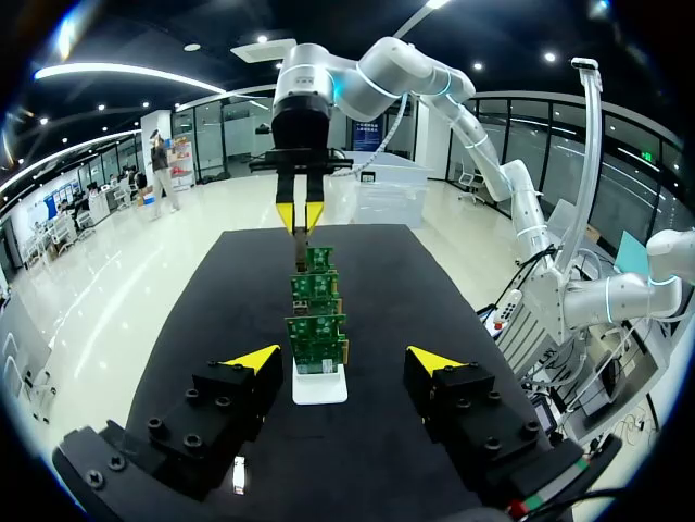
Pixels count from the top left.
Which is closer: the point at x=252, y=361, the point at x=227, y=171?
the point at x=252, y=361
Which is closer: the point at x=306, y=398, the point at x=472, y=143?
the point at x=306, y=398
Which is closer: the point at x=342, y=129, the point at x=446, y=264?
the point at x=446, y=264
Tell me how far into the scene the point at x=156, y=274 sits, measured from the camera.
1.77 meters
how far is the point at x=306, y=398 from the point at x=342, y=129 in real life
5.50 meters
